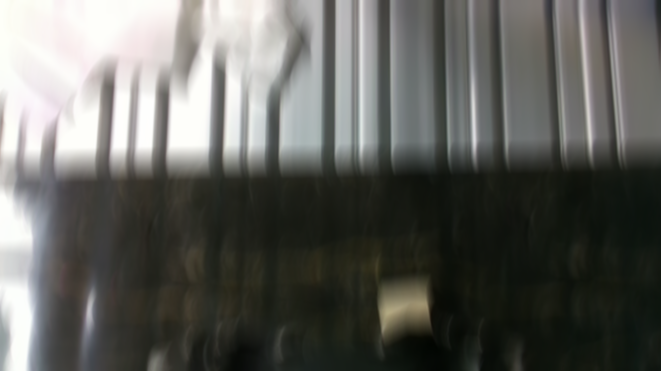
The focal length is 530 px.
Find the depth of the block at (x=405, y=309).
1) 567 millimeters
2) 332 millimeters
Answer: 2)
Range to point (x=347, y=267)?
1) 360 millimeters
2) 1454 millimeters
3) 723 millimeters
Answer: 1)
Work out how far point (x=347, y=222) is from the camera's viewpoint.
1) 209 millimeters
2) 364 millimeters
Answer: 2)
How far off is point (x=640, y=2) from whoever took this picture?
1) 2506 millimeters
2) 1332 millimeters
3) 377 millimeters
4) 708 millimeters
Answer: 3)
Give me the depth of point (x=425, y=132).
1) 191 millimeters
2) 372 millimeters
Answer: 2)
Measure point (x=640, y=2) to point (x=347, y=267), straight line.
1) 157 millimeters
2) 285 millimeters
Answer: 2)
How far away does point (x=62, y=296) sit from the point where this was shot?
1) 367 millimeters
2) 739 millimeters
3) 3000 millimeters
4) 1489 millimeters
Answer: 1)
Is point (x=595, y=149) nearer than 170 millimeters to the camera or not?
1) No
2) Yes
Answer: 1)
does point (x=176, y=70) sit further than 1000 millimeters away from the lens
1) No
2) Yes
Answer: 1)
